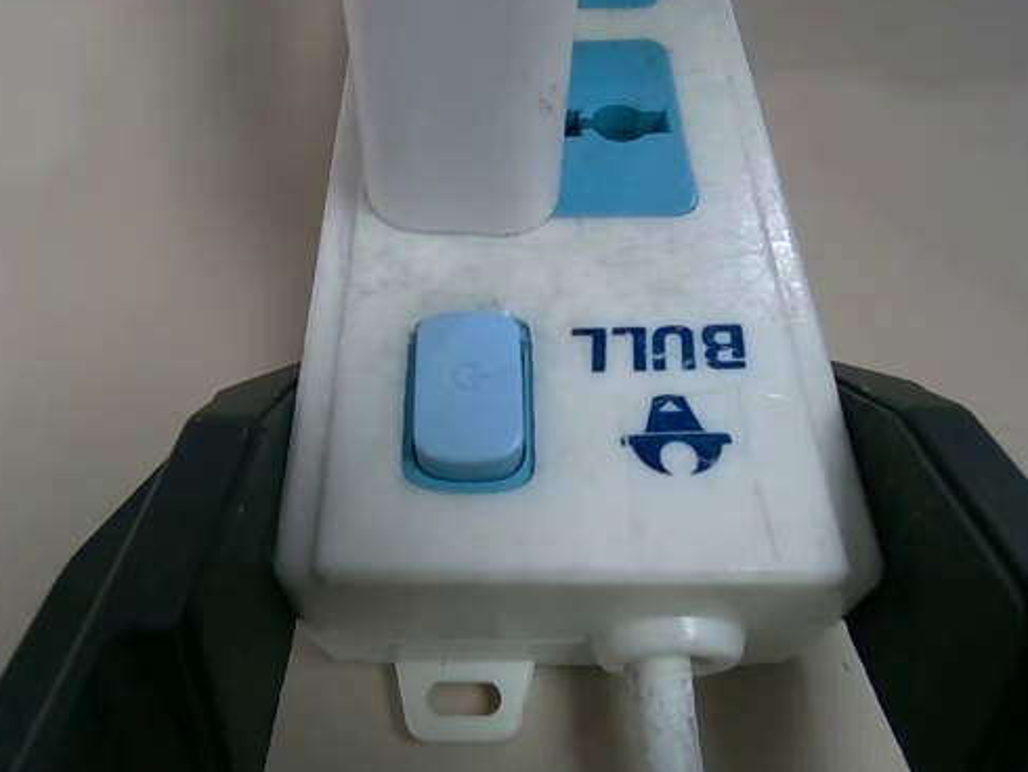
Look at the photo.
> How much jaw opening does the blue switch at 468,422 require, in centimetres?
Around 1.1 cm, I'd say.
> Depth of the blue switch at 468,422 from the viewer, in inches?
3.2 in, roughly.
